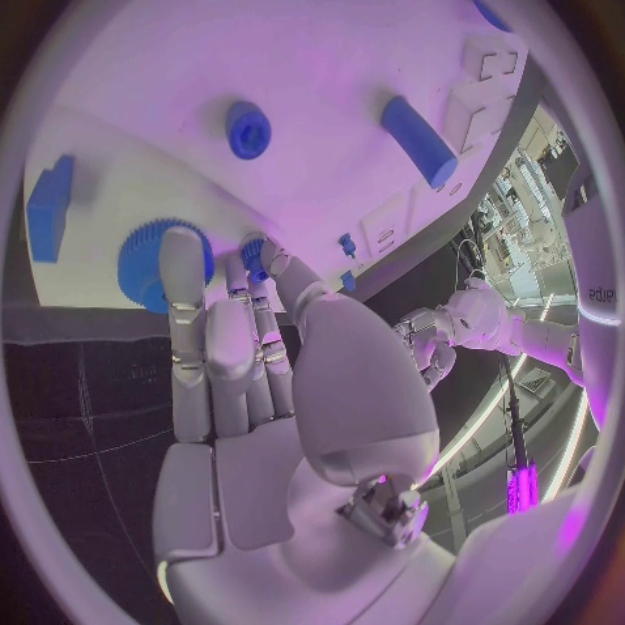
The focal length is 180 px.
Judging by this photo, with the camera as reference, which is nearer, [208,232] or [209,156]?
[209,156]

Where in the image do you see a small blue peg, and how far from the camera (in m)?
(253, 255), 0.116 m

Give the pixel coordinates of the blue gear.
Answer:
[156, 260]

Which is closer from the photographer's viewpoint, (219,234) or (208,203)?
(208,203)

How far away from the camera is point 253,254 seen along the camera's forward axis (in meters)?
0.116

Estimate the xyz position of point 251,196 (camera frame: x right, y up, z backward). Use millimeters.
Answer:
(-29, 45, -76)

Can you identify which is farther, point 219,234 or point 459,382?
point 459,382

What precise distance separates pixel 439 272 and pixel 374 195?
2.442ft

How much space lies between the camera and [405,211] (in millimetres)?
190

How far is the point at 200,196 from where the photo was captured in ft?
0.235

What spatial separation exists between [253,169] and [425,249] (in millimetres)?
544

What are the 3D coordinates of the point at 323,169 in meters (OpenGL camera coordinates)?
(0.006, 0.061, -0.082)

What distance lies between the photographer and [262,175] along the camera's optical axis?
0.227 ft

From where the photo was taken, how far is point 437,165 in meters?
0.052

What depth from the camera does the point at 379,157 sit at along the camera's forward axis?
0.294ft

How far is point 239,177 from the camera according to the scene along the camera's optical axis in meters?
0.064

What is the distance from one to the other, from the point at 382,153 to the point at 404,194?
0.091m

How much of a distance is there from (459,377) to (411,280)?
0.735 m

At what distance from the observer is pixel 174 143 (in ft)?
0.122
